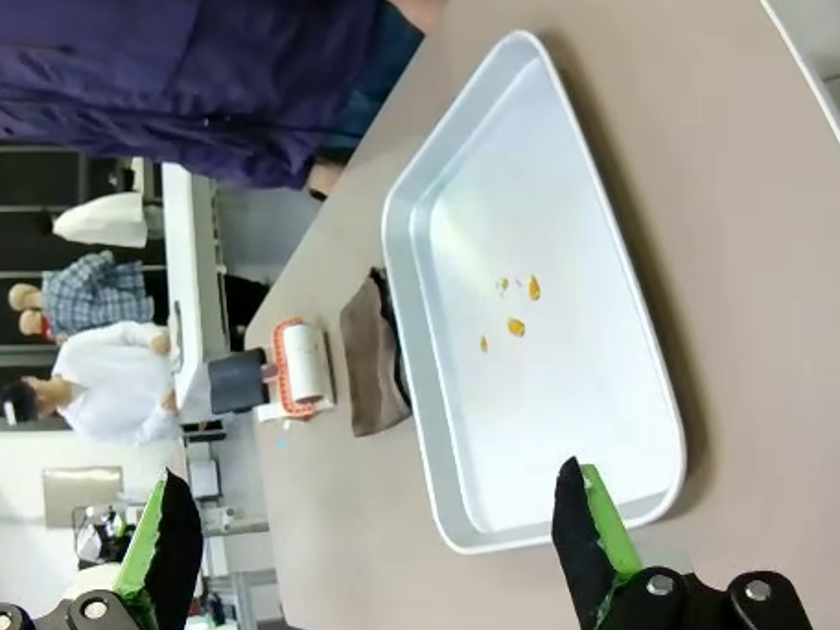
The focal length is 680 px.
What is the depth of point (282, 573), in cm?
118.0
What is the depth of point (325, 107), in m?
0.829
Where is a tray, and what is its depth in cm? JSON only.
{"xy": [498, 210], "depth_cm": 54.0}
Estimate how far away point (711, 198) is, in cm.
33.7
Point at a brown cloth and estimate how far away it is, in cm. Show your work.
Pixel: (378, 389)
Edge pixels: (365, 280), (382, 432)
Size in the image = √((382 − 365)² + (432 − 280)²) = 153 px
Physical size ≈ 17.3 cm
Distance = focal length × physical size / size in the image = 680 × 17.3 / 153 = 76.9 cm
